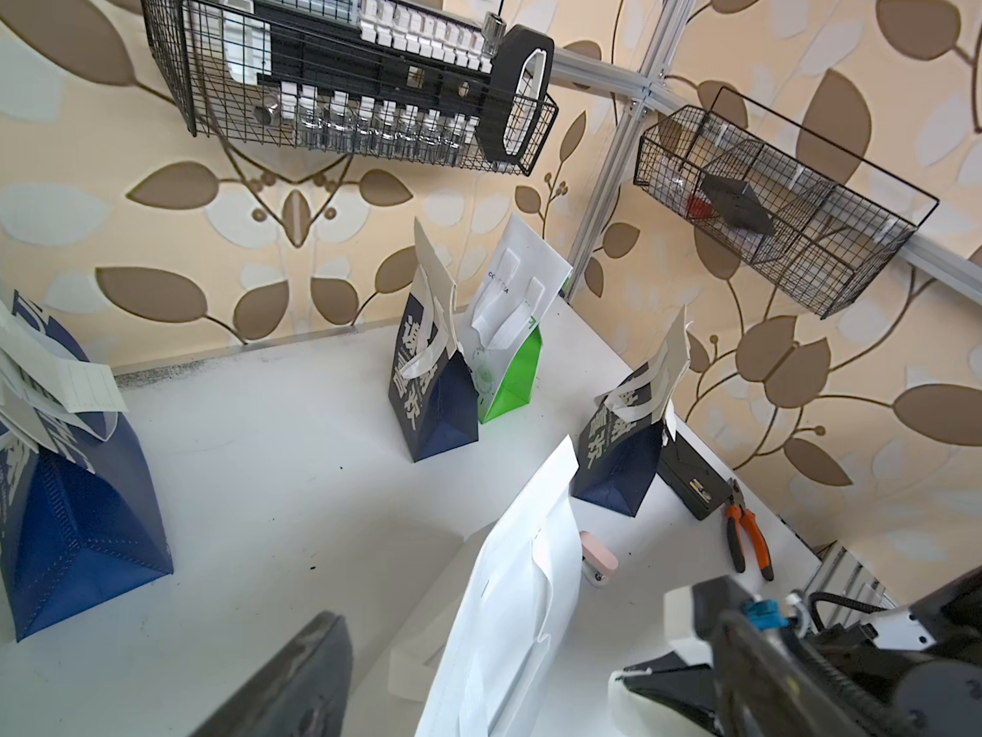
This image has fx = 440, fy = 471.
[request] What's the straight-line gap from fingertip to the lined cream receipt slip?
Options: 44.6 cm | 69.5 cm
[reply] 44.6 cm
